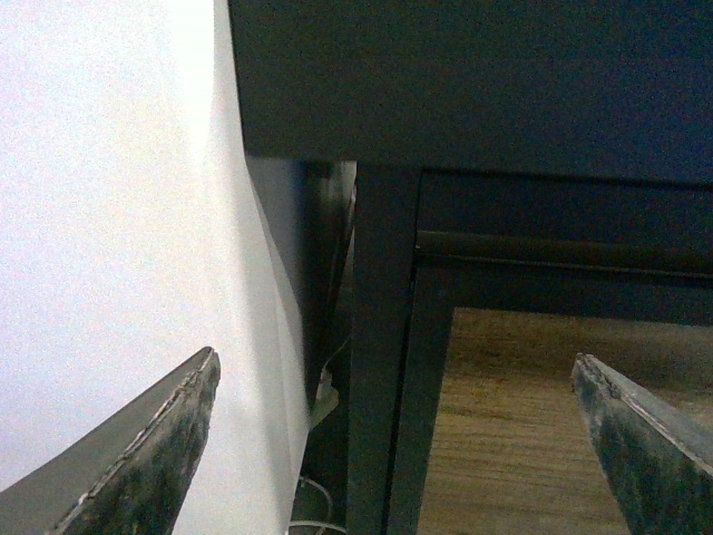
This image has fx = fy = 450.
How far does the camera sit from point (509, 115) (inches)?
Its depth is about 7.7 inches.
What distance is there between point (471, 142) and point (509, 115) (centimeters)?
Straight line: 1.9 centimeters.
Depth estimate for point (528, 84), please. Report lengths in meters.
It's 0.189 meters away.
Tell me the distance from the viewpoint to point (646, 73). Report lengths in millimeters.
Roughly 182 millimeters.
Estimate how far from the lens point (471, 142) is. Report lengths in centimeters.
20.4 centimeters or so.
